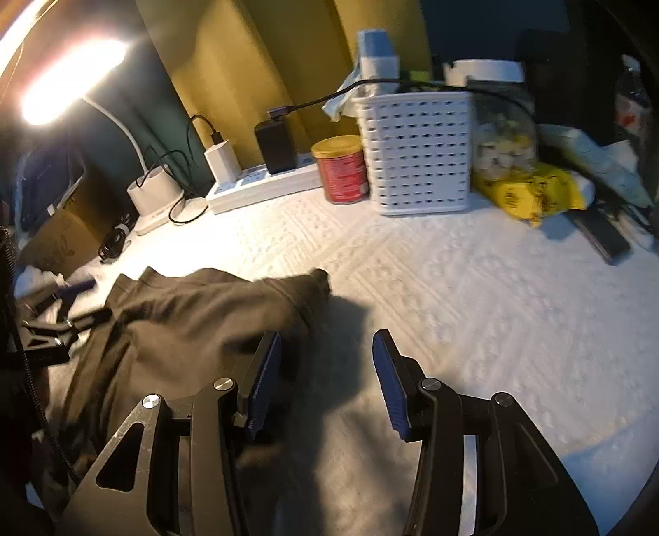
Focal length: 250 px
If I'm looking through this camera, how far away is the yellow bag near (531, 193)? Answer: Close to 15.6 cm.
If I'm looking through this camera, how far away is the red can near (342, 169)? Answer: Close to 23.5 cm.
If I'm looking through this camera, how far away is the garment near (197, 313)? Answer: Close to 16.6 cm.
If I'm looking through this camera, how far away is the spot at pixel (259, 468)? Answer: Close to 10.5 cm.
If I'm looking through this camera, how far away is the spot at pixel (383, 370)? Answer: Close to 9.8 cm.
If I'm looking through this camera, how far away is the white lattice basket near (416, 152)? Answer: Close to 18.1 cm.
